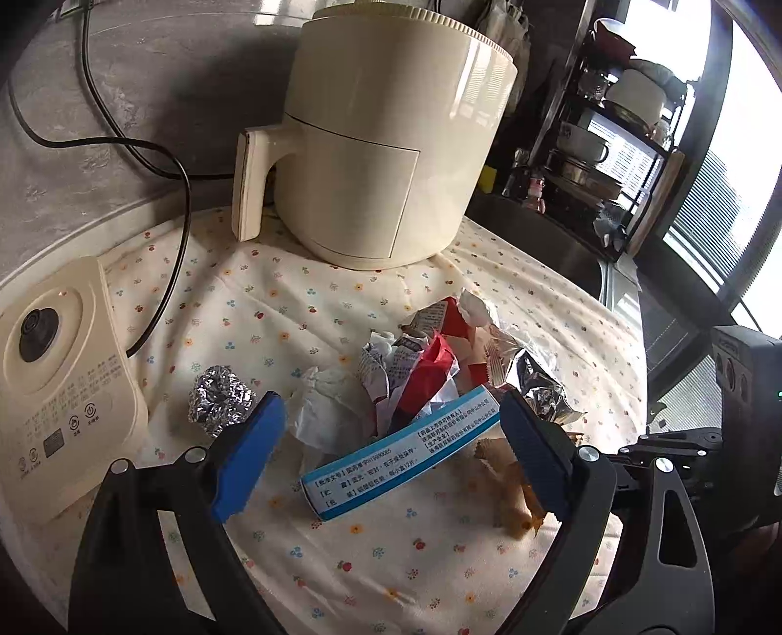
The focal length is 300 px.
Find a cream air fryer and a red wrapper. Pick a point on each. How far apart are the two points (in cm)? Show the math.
Cream air fryer: at (381, 146), depth ≈ 20.5 cm
Red wrapper: at (430, 371), depth ≈ 15.9 cm
Offset across the image ≈ 16.1 cm
Depth offset = 20.5 - 15.9 = 4.6 cm
Straight-line distance = sqrt(offset across the image^2 + depth offset^2) = sqrt(16.1^2 + 4.6^2) = 16.7 cm
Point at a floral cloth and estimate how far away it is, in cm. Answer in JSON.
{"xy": [391, 562], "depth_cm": 12.8}
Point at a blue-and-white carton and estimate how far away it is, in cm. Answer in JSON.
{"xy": [396, 459], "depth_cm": 11.9}
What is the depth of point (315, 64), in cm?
18.1
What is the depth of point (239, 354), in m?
0.203
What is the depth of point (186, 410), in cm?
15.7
